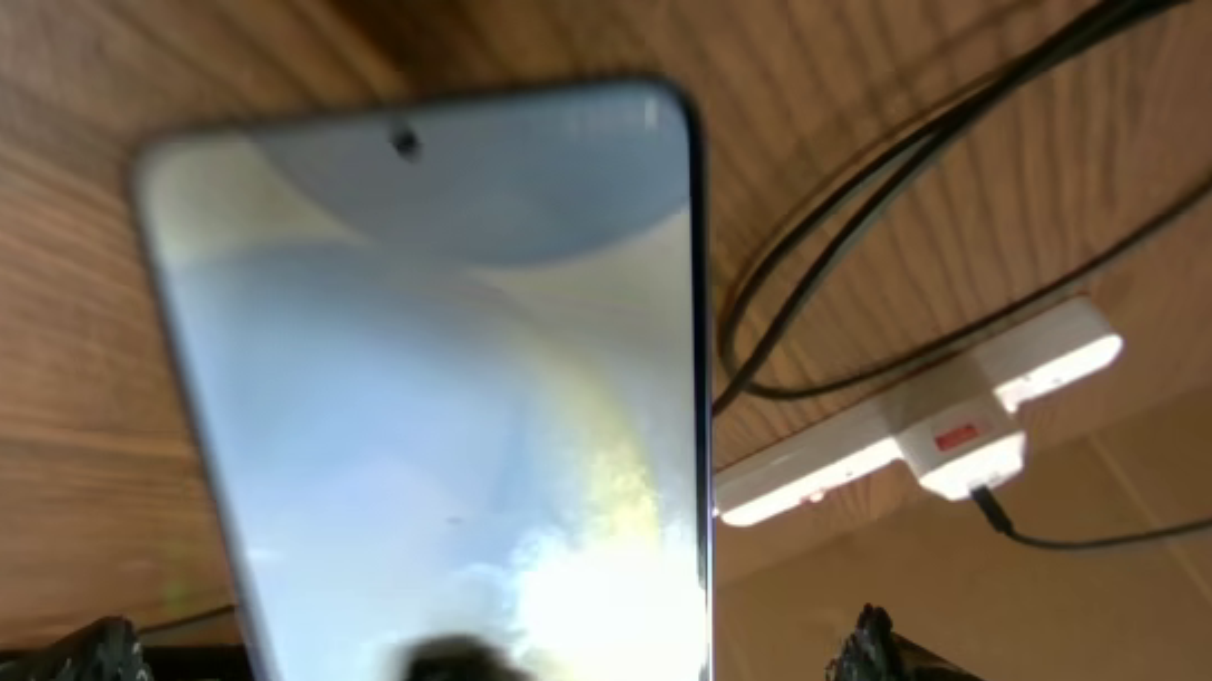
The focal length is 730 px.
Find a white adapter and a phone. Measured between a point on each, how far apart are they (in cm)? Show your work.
White adapter: at (936, 423), depth: about 34.7 cm
Phone: at (429, 260), depth: about 9.1 cm
Gap in the image plane: about 21.9 cm
Depth gap = 34.7 - 9.1 = 25.6 cm
Straight-line distance = sqrt(gap in the image plane^2 + depth gap^2) = sqrt(21.9^2 + 25.6^2) = 33.7 cm
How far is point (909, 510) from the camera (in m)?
0.709
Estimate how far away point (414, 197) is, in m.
0.089
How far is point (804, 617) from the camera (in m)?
0.737
